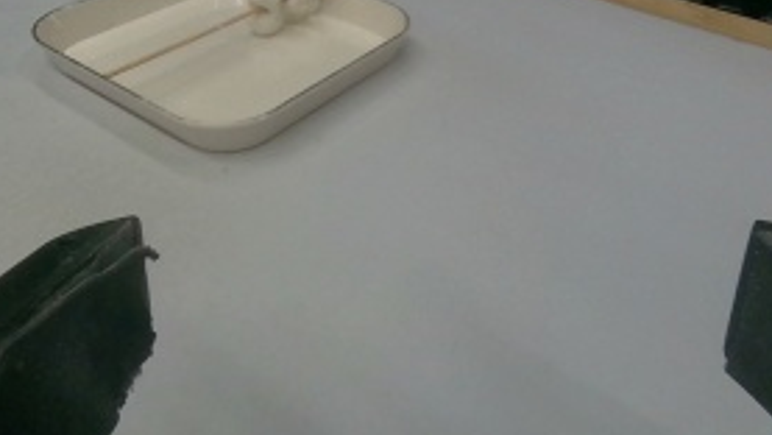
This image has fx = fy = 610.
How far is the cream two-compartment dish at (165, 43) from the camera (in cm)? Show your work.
Physical size ~ 15.0 cm
Opposite edges: (103, 94), (384, 1)
Size in the image = sqrt((384 - 103)**2 + (94 - 1)**2) = 296 px
Distance from the camera = focal length * physical size / size in the image = 610 * 15.0 / 296 = 30.9 cm
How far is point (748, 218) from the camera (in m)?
0.245
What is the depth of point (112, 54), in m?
0.312
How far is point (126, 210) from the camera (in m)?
0.230
